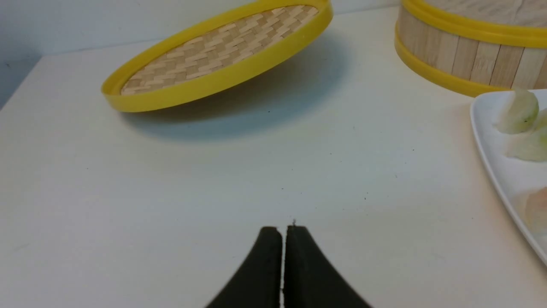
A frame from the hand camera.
Query: Is the point at x=389, y=125 less than 7 inches from the camera? Write 1 for yes and 0 for no.
Result: 0
Query: What's the z-distance of the point at x=154, y=94 from the camera? In inches, please. A rough figure will do.
Result: 13
Query: how far away is the point at x=461, y=107 from the camera in this shot
In inches, please. A rough figure will do.
Result: 14
Query: please estimate depth for the point at x=396, y=190
In inches, please. A rough figure will do.
Result: 12
Query: Range to the point at x=3, y=43? In inches, please. A rough figure will do.
Result: 21
Query: Depth to the point at x=351, y=39, please. In inches, please. A rough figure will do.
Result: 19
Query: What is the depth value of the point at x=15, y=102? In inches, please. A rough figure will do.
Result: 18
